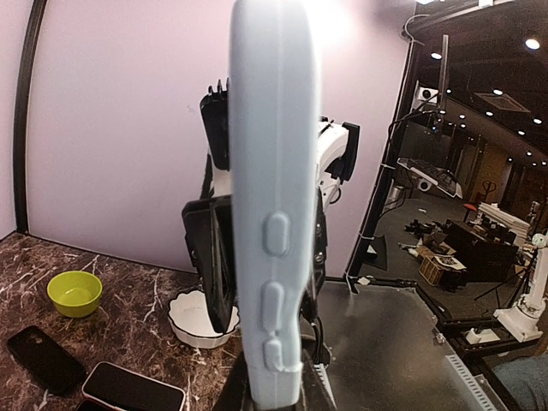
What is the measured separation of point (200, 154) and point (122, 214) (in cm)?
27.0

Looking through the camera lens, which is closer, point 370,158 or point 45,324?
point 45,324

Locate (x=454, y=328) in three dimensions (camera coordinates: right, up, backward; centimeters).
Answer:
(51.7, -33.5, -64.9)

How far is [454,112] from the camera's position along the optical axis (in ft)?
11.914

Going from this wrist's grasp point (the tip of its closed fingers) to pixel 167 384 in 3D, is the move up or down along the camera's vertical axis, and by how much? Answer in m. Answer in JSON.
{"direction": "down", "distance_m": 0.219}

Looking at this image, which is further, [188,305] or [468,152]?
[468,152]

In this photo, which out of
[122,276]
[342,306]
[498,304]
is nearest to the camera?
[122,276]

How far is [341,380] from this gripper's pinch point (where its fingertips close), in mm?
482

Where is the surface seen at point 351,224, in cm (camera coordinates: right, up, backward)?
(23.3, -5.0, -78.6)

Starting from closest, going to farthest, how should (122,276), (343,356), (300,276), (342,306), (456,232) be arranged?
(300,276) → (343,356) → (122,276) → (342,306) → (456,232)

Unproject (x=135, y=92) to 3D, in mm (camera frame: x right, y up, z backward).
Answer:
(-317, 277, -627)

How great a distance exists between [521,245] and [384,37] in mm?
3969

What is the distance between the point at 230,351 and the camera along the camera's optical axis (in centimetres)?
49.6

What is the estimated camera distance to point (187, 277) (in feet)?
2.264

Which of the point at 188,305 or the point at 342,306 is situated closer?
the point at 188,305

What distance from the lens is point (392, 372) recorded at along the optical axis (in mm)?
501

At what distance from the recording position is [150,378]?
39.0cm

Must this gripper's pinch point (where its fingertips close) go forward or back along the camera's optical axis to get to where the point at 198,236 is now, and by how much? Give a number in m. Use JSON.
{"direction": "forward", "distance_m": 0.082}

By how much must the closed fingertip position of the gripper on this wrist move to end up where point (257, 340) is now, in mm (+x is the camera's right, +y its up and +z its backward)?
(-4, 27, 38)

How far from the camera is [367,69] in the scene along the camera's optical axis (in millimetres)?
652

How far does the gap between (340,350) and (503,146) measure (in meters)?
4.969

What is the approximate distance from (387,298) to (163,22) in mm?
950

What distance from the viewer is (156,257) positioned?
2.483 ft

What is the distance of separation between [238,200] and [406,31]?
79.4 centimetres

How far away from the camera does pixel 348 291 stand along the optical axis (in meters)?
0.785

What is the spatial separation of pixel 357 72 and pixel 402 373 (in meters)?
0.698

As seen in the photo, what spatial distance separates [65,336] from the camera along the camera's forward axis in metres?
0.401
